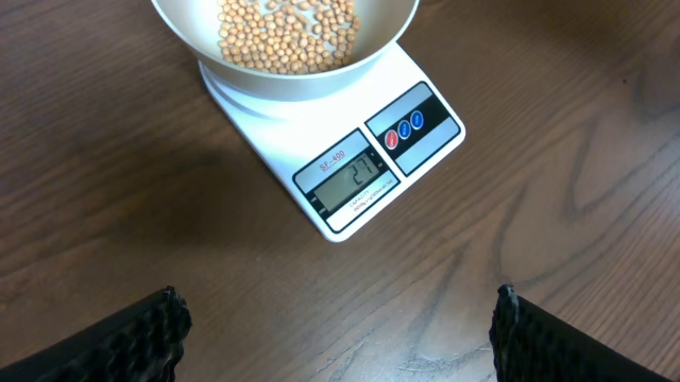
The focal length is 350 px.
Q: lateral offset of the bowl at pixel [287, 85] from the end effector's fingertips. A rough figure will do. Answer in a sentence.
Compared with the fingertips, the bowl at pixel [287, 85] sits off to the side by 0.03 m to the left.
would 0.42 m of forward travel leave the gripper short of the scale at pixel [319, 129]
No.
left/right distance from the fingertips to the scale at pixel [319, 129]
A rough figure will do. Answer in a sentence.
The lateral shift required before the jaws line up with the scale at pixel [319, 129] is 0.02 m to the left.
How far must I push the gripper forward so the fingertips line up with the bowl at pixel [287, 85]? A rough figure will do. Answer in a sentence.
Only counting the approach direction, the bowl at pixel [287, 85] is forward of the fingertip plane by 0.14 m.
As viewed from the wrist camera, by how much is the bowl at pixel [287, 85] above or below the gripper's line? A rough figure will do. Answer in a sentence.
Measured in the wrist cam image, the bowl at pixel [287, 85]'s vertical distance from the end effector's aim line is 0.04 m up.
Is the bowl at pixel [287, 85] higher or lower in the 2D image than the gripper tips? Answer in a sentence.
The bowl at pixel [287, 85] is higher in the 2D image.
